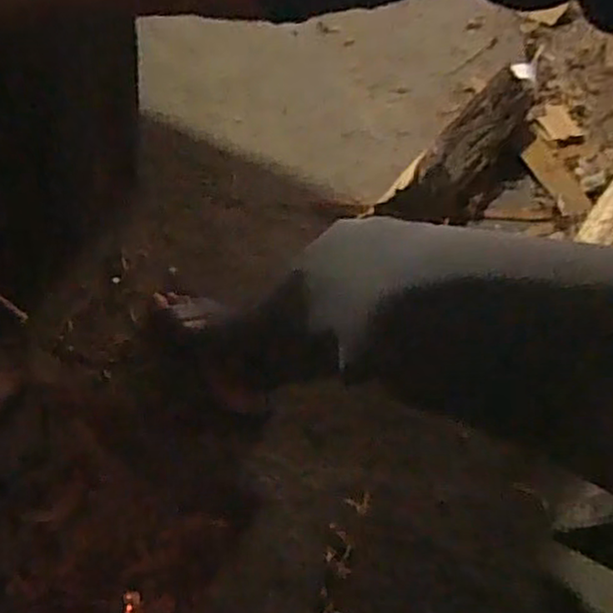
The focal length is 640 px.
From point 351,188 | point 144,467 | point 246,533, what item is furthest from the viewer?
point 351,188

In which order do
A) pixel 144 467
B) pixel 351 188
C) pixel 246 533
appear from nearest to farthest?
1. pixel 246 533
2. pixel 144 467
3. pixel 351 188

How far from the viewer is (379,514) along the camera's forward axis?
2.958 ft

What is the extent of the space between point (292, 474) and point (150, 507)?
0.769ft

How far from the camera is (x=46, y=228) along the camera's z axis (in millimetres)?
1008

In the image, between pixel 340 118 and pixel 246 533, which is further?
pixel 340 118

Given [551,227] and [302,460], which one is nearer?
[302,460]

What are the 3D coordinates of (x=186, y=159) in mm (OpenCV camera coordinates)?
(-222, -256, 1187)

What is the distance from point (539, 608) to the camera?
868mm

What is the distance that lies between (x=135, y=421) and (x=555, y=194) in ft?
2.719

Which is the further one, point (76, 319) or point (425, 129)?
point (425, 129)

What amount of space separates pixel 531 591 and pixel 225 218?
2.399ft

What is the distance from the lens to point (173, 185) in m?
1.153

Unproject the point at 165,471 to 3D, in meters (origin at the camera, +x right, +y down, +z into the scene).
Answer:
(-0.212, 0.248, 0.925)

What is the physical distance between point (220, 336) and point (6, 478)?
39.3 cm

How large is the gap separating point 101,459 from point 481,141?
2.688 ft

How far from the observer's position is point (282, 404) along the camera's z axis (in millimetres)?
942

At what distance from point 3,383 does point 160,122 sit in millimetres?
570

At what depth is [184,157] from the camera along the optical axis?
1.188 m

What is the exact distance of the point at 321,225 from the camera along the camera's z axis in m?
1.163

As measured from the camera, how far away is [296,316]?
38.83 inches

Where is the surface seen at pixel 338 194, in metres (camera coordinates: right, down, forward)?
(0.043, -0.187, 1.215)

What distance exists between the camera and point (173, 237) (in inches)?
42.71
